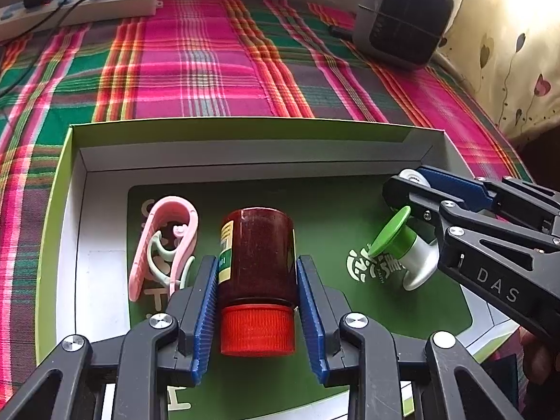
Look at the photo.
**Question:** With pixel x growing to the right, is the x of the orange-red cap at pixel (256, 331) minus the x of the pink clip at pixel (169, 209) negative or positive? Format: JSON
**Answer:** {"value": "positive"}

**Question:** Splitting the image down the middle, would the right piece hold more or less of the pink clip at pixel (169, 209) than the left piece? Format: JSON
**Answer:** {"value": "less"}

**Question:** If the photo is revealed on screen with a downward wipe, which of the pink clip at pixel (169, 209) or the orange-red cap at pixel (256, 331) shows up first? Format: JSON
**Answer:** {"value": "the pink clip"}

